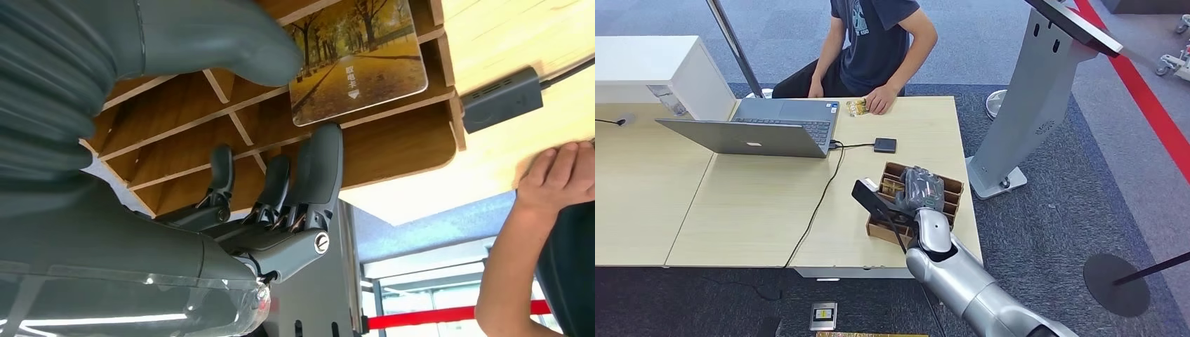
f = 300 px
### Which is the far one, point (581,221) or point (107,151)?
Point (581,221) is further.

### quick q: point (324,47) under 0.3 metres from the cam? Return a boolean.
True

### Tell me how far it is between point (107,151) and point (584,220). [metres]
Estimated: 0.571 metres.

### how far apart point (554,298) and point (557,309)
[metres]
About 0.014 metres apart.

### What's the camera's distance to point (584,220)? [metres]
Somewhere near 0.418 metres.

